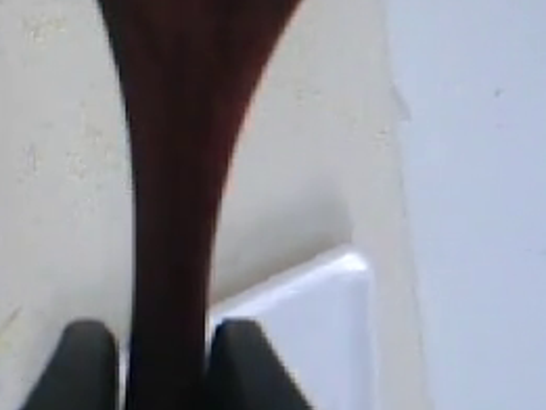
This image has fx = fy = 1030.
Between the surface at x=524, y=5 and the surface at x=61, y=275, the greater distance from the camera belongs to the surface at x=524, y=5.
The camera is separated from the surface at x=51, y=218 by 411 mm.
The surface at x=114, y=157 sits 439 mm from the camera.
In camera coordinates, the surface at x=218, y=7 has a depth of 96 mm.
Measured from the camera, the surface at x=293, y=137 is 558 mm away.
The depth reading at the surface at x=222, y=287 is 520 mm.
